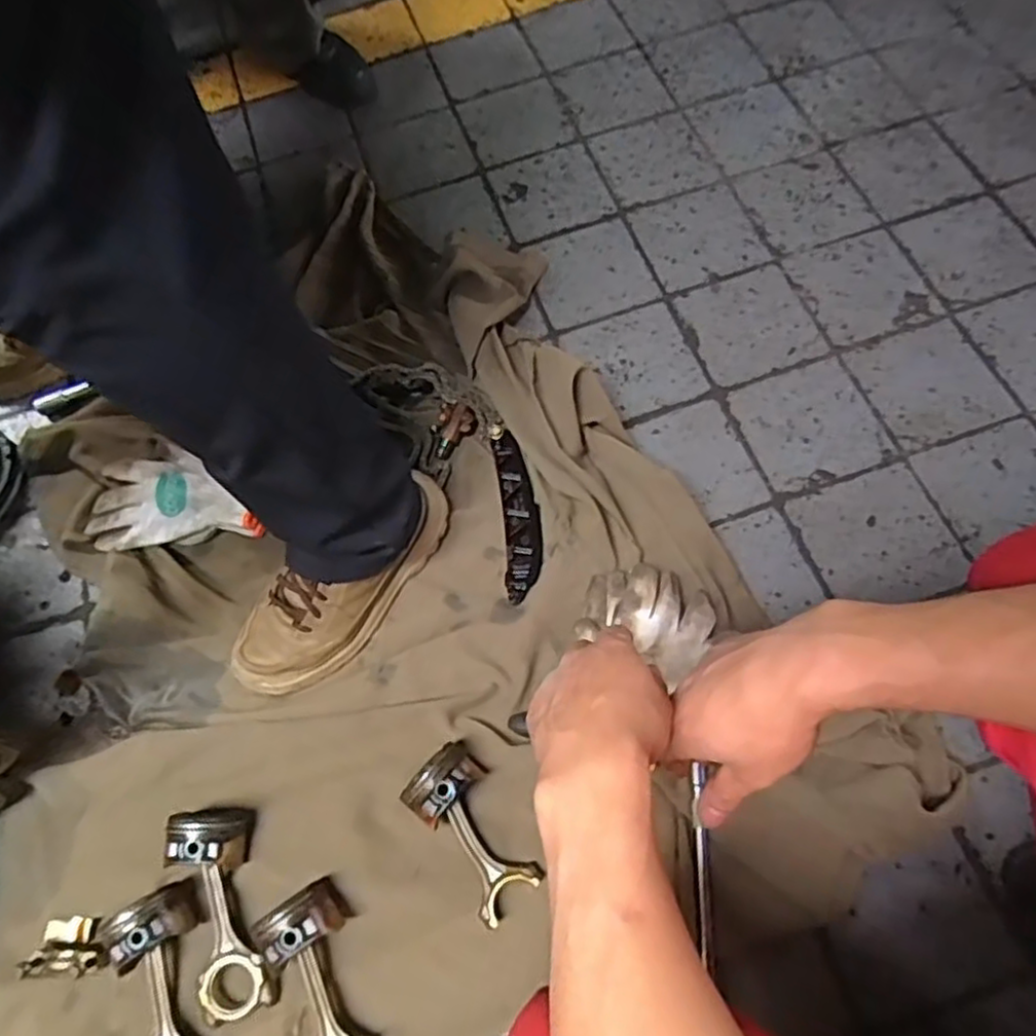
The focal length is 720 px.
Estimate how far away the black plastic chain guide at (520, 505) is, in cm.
82.4
